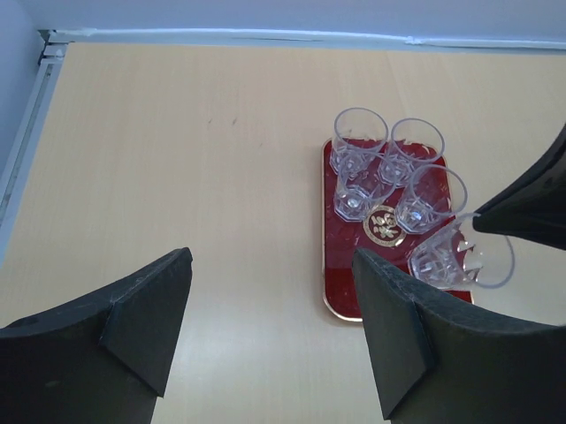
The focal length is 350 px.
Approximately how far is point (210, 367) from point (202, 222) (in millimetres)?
158

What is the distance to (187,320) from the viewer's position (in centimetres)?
35.5

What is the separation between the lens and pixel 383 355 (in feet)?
0.36

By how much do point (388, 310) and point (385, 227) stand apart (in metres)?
0.33

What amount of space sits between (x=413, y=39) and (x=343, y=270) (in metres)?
0.46

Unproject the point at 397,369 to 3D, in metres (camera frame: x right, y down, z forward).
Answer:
(0.031, 0.043, 0.096)

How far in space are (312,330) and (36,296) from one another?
28.7 cm

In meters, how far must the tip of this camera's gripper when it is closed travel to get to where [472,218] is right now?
0.22

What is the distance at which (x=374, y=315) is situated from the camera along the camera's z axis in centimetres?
12.0

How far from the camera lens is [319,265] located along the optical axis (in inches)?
15.44

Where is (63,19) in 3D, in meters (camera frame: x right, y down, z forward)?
(-0.350, -0.311, 0.540)

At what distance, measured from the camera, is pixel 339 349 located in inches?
13.91

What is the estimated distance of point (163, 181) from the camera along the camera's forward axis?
0.42 m

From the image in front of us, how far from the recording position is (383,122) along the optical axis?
0.49 m

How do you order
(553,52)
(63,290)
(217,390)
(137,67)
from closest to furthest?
1. (217,390)
2. (63,290)
3. (137,67)
4. (553,52)

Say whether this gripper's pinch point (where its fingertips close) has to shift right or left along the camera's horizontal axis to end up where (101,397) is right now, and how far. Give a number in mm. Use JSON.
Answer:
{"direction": "left", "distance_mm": 36}

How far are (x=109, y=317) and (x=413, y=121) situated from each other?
0.51m

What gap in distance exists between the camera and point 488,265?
1.340 ft

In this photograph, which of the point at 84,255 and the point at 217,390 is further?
the point at 84,255

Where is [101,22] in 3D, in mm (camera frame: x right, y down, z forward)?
(-294, -311, 547)

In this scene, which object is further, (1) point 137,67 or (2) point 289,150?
(1) point 137,67

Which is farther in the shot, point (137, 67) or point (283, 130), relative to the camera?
point (137, 67)

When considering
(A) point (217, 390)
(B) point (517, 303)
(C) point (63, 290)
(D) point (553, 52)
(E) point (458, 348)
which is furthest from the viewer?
(D) point (553, 52)

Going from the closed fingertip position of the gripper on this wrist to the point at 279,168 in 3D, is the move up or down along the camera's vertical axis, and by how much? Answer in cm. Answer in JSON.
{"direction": "up", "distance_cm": 7.9}

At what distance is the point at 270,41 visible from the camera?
56.8cm

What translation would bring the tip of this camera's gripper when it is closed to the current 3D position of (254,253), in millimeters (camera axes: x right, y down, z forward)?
(-29, 26, 243)

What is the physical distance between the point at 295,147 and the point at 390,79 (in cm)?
20.7
